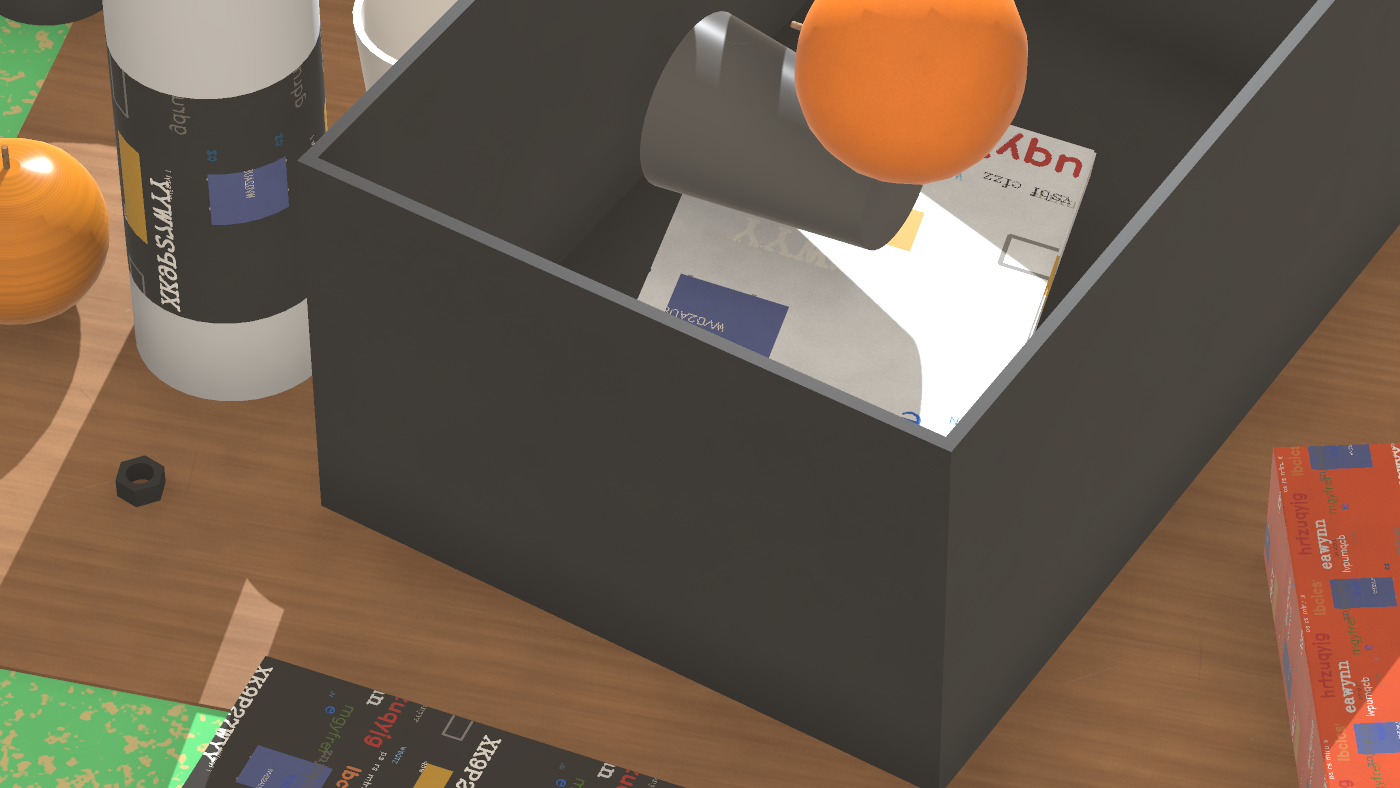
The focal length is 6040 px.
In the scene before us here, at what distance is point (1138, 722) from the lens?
2107 millimetres

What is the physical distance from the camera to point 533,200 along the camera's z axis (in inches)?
87.61

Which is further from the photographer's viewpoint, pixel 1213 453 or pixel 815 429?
pixel 1213 453

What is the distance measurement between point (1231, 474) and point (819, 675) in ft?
0.660

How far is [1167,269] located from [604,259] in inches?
10.83

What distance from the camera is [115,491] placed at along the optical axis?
2.188 m

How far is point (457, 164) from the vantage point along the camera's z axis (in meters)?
2.159

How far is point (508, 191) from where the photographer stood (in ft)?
7.231

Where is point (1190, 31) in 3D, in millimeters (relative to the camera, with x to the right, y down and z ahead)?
(190, -140, 2336)

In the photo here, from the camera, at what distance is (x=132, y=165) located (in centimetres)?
215.7

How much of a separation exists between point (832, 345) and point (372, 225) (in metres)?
0.195

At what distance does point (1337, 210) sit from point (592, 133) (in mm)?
277

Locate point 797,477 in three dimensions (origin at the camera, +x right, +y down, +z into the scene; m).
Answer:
(0.033, 0.028, 2.016)

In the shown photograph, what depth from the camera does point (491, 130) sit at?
217.2 centimetres

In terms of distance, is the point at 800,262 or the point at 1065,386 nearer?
the point at 1065,386

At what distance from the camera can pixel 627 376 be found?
203.4 centimetres
